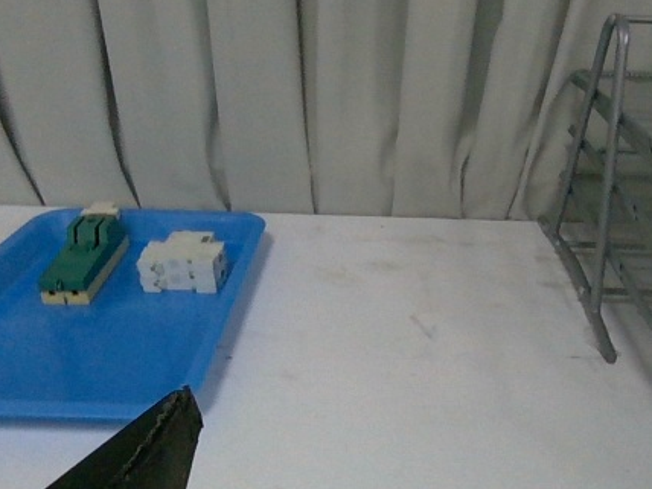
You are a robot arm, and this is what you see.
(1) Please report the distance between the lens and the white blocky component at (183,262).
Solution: About 609 mm
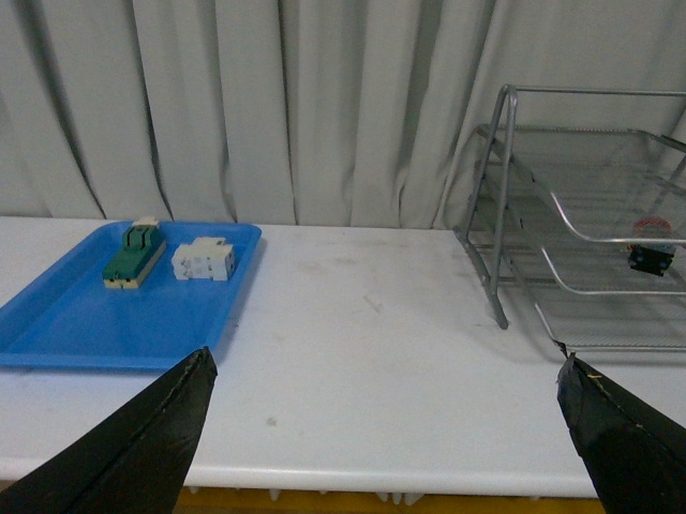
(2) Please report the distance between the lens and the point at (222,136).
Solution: About 679 mm
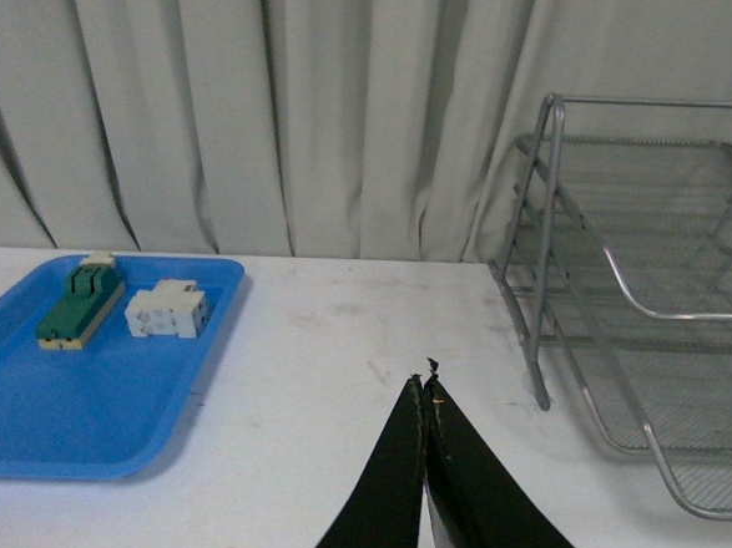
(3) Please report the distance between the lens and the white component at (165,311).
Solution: About 545 mm
